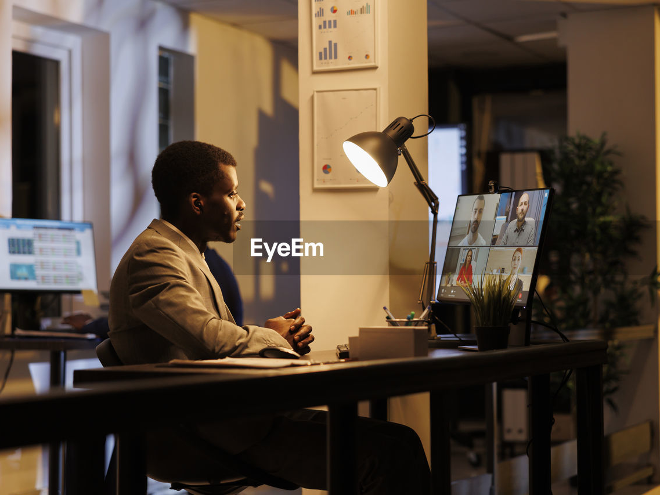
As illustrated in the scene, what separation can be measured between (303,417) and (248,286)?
4024 mm

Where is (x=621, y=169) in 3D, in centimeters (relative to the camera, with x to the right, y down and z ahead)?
(187, -50, 536)

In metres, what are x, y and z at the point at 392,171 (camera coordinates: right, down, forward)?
(0.19, -0.24, 2.61)

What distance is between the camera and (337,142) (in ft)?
10.8

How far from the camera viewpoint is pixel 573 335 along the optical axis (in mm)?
4685

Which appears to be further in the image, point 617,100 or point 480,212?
point 617,100

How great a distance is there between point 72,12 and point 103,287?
1.59m

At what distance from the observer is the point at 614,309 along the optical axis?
520 cm

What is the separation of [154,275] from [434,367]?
2.21 ft

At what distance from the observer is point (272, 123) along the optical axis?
252 inches

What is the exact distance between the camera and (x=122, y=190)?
513 centimetres

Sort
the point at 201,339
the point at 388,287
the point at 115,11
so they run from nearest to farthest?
1. the point at 201,339
2. the point at 388,287
3. the point at 115,11

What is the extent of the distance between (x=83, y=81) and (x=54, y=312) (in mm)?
1403

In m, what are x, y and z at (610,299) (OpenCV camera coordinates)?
(1.79, 0.33, 5.30)

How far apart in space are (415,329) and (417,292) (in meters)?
1.53

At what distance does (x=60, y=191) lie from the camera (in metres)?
5.04

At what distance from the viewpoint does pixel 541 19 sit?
5858 mm

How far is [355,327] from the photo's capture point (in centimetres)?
329

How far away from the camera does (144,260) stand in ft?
6.35

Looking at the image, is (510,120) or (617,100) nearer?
(617,100)

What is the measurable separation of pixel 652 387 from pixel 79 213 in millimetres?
3742

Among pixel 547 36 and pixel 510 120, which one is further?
pixel 510 120

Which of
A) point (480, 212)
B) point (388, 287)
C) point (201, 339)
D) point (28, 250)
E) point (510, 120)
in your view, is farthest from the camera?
point (510, 120)
